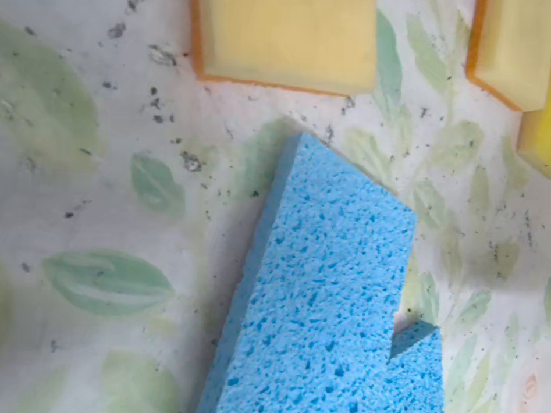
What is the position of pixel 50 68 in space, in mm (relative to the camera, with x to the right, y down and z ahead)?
(-61, -35, 126)

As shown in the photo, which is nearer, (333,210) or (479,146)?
(333,210)

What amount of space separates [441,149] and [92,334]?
0.632 feet

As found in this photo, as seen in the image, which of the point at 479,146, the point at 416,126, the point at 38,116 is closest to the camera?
the point at 38,116

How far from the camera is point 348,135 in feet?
0.61

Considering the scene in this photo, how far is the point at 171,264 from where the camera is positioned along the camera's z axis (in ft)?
0.48

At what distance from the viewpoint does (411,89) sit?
206 mm

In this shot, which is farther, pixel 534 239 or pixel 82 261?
pixel 534 239

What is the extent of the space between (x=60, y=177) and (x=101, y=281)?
0.03m

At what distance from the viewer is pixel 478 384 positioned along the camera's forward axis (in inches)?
10.47

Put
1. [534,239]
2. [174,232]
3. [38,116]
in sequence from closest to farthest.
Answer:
1. [38,116]
2. [174,232]
3. [534,239]

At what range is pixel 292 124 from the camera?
0.555ft

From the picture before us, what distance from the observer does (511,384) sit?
0.30m

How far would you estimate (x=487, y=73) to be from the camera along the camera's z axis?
0.22 meters

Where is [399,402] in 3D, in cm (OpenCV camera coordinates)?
(6.7, 9.8, 19.4)

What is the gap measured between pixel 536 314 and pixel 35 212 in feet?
1.20

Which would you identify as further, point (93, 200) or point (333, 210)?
point (333, 210)

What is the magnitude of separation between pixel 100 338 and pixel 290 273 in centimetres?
6.5

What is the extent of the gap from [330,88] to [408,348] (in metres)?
0.13

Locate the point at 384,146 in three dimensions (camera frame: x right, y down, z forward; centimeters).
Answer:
(5.7, -2.8, 19.8)

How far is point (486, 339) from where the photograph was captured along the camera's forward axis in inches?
10.54

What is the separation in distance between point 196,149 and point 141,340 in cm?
6.5

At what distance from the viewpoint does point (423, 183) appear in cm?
21.6
